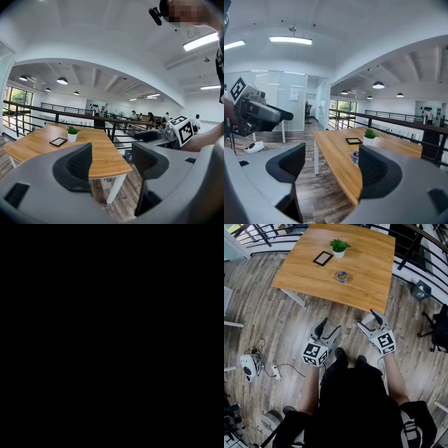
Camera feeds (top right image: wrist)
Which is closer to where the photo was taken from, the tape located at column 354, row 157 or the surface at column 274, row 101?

the tape located at column 354, row 157

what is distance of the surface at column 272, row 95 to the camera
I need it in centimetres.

208.8 centimetres

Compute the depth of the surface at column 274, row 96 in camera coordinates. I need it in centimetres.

213.1 centimetres

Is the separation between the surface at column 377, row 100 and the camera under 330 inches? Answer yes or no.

yes

